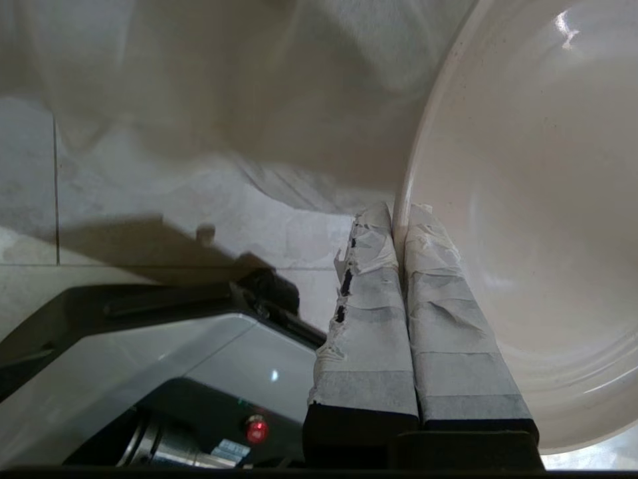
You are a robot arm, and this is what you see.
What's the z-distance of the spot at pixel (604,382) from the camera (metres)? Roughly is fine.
About 0.17 metres.

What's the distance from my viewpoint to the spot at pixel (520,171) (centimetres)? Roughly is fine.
Roughly 16 centimetres from the viewpoint.

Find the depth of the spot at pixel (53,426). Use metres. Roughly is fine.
I'd estimate 0.45 metres.

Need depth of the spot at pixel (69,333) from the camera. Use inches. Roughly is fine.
17 inches.

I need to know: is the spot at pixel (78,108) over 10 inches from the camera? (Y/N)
Y

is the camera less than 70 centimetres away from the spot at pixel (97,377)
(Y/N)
Y

